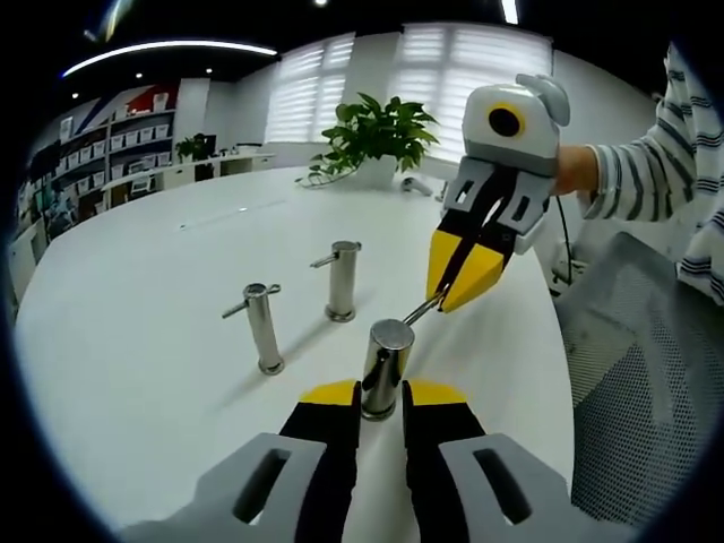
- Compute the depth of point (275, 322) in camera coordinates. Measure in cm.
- 18.4 cm
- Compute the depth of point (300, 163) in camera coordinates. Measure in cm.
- 313.8 cm
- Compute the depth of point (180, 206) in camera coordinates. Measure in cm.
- 42.7 cm
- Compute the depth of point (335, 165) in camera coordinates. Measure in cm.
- 71.9 cm
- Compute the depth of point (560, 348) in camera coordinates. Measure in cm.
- 20.1 cm
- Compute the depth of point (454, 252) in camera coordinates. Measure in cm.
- 14.5 cm
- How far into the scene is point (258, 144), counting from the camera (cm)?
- 315.4 cm
